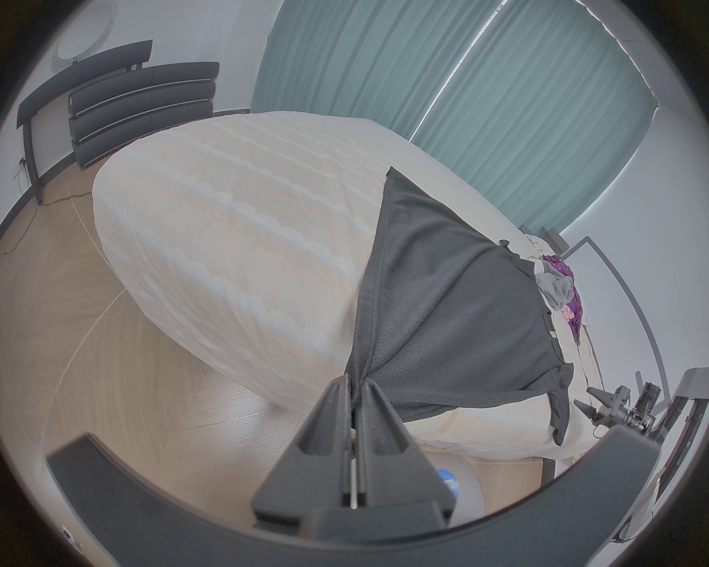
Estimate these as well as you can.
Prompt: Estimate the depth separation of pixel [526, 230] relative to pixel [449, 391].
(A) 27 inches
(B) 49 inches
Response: B

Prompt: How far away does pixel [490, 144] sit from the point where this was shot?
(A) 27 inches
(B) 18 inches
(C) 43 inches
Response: C

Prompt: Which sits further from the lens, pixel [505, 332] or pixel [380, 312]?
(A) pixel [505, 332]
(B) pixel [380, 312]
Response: A

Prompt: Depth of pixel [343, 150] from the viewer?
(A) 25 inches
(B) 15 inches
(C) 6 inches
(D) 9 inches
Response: B

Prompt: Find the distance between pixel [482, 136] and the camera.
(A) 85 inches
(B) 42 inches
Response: B

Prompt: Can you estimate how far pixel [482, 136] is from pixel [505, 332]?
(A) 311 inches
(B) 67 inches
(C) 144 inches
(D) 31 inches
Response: B

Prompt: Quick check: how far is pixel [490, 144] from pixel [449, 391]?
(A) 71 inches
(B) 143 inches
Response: A

